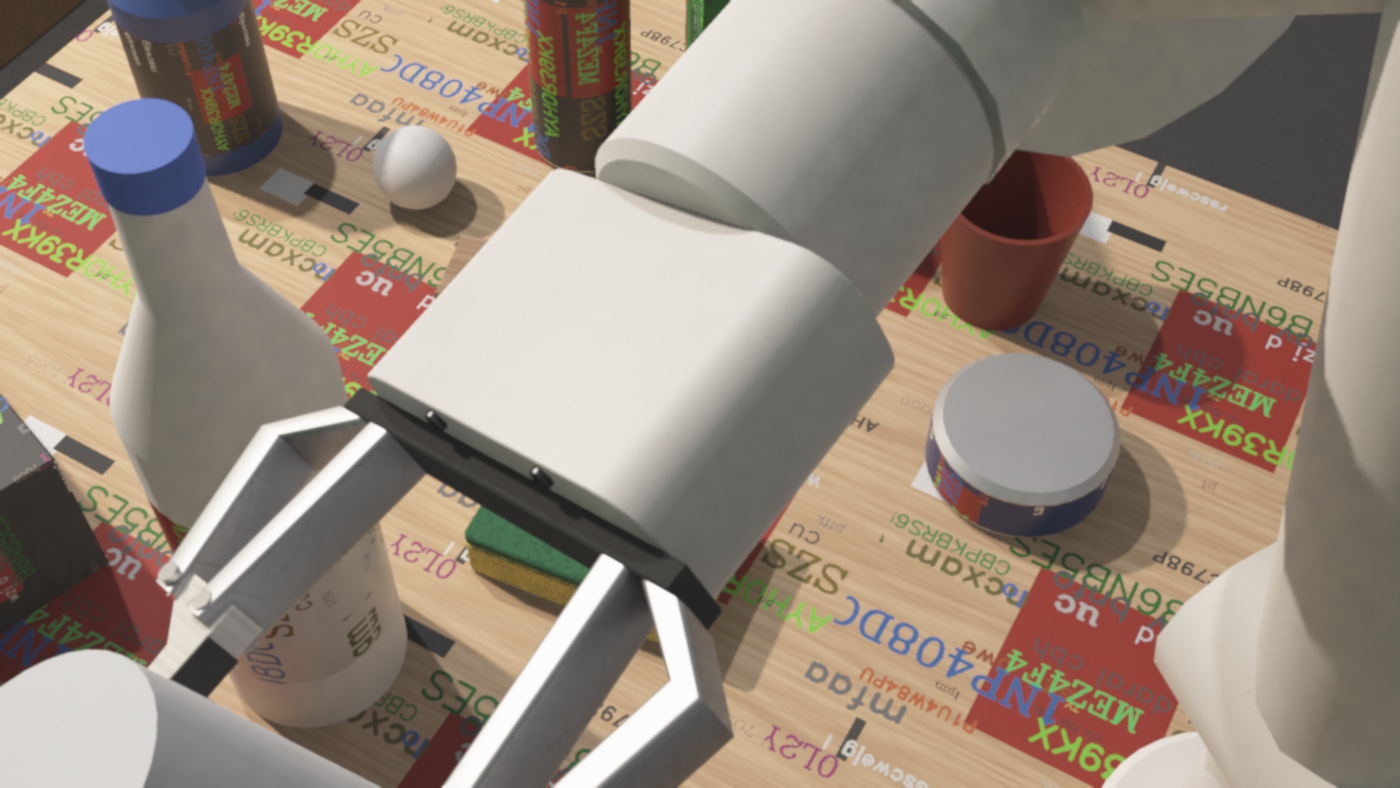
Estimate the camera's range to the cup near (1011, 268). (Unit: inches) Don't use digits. thirty inches
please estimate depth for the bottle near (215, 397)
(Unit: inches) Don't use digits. twenty inches
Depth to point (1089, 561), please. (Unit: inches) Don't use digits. twenty-nine inches
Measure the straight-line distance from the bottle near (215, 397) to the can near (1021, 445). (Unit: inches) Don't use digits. fourteen inches
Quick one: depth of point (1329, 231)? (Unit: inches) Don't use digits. thirty-four inches
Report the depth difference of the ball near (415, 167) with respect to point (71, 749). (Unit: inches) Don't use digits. twenty-two inches
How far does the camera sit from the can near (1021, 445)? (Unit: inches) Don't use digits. twenty-nine inches
